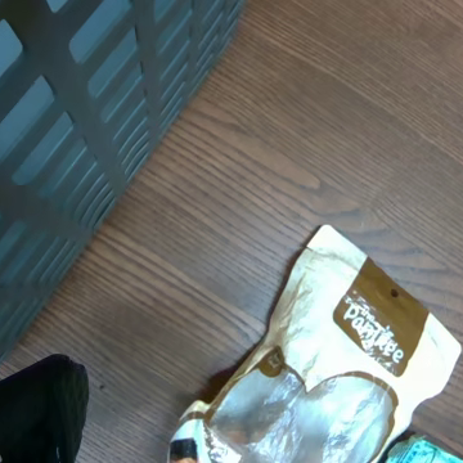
Robot self-check: advance 6.3 cm in gripper direction; still short of the beige snack pouch at (354, 355)? Answer yes or no.
Answer:
Yes.
How far is the beige snack pouch at (354, 355) displaced sideways from the gripper fingers?
Answer:
5.3 cm right, approximately.
